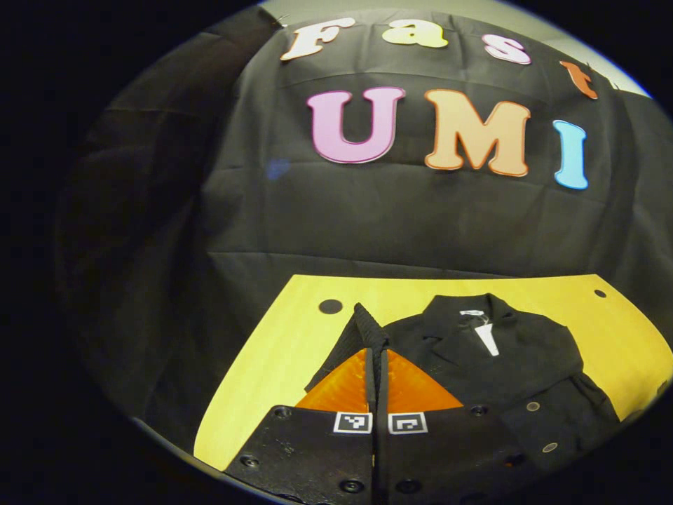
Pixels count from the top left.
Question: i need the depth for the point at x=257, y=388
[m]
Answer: Around 0.26 m.

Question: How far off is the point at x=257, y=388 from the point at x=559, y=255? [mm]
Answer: About 940 mm apart.

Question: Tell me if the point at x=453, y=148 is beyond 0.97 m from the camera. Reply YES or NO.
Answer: NO

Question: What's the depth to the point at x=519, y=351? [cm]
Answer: About 24 cm.

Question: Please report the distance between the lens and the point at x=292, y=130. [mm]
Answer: 614 mm.

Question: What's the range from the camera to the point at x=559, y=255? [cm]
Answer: Its depth is about 47 cm.

